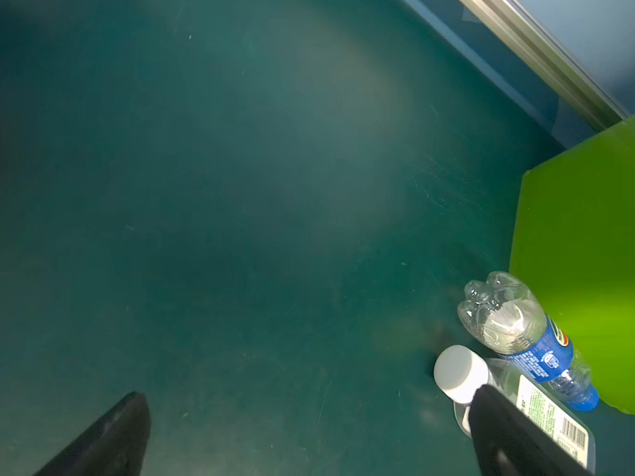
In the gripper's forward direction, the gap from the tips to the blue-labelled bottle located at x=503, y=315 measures 14.0 cm.
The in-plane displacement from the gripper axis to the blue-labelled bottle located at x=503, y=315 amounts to 16.9 cm to the right and 10.2 cm down.
